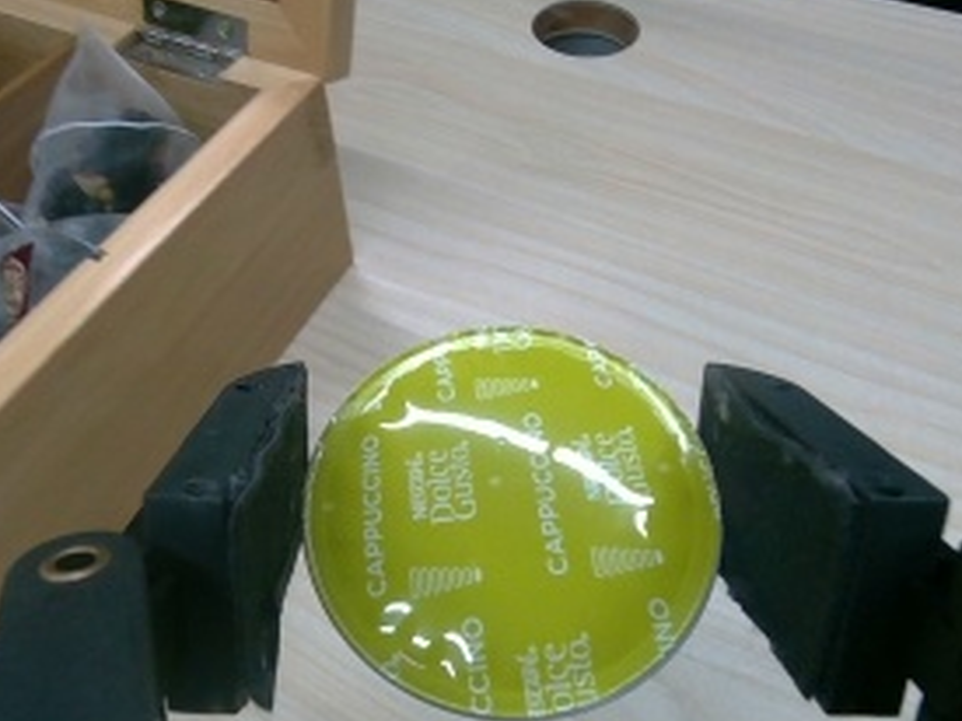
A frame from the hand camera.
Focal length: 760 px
How much jaw opening does the green-lidded cappuccino capsule at pixel column 512, row 505 require? Use a full sentence. The width of the green-lidded cappuccino capsule at pixel column 512, row 505 is 1.7 in.
how wide would u say the hinge at pixel column 194, row 40 is
Use a full sentence. A gripper closing on the hinge at pixel column 194, row 40 needs an opening of about 0.8 in.
Which is closer to where the photo was taken from, the green-lidded cappuccino capsule at pixel column 512, row 505 or the hinge at pixel column 194, row 40? Use a full sentence. Between the green-lidded cappuccino capsule at pixel column 512, row 505 and the hinge at pixel column 194, row 40, the lens is nearest to the green-lidded cappuccino capsule.
What's the distance from my viewpoint to the box? Use a full sentence. The box lies at roughly 6.4 in from the camera.
